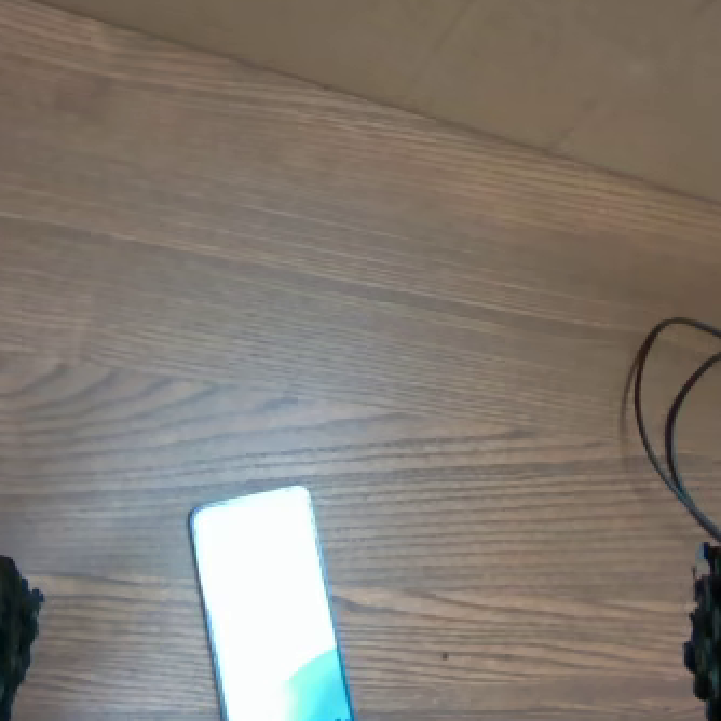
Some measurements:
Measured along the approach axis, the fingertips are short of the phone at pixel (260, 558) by 10.1 inches.
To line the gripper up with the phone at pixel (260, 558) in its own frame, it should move 2.6 inches to the left and 9.2 inches down.
